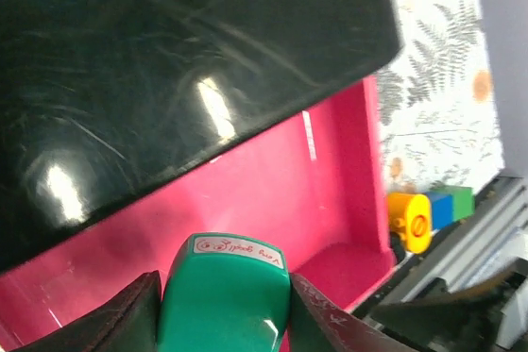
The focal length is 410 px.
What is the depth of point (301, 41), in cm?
12.4
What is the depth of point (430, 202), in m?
0.429
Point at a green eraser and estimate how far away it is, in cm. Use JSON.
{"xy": [227, 292], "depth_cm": 12.2}
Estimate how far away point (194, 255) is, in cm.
12.1
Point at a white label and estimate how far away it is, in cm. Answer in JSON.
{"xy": [210, 244], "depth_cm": 12.6}
